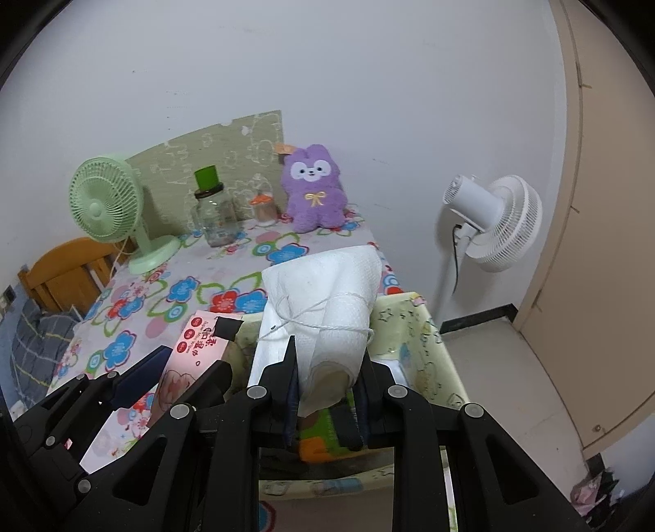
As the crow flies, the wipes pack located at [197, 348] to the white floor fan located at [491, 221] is 67.3 cm.
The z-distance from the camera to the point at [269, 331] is 13.0 cm.
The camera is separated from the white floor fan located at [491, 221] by 53.5 cm.
